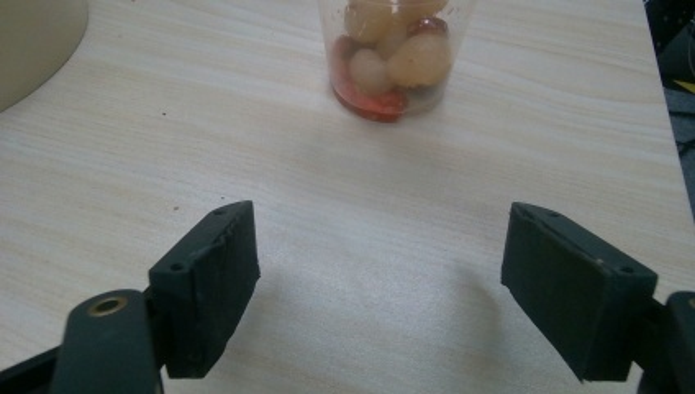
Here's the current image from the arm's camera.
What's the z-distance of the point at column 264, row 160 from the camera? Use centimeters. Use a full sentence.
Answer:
The camera is separated from the point at column 264, row 160 by 13.6 centimeters.
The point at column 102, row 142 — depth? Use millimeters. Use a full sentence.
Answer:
The estimated depth of the point at column 102, row 142 from the camera is 138 millimeters.
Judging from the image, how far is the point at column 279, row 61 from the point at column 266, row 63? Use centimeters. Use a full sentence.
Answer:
Between the point at column 279, row 61 and the point at column 266, row 63, the distance is 0.6 centimeters.
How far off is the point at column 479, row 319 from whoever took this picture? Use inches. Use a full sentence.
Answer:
The point at column 479, row 319 lies at roughly 4.3 inches from the camera.
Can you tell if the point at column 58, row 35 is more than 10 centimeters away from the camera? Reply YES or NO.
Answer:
YES
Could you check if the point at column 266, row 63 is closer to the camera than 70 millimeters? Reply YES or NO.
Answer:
NO
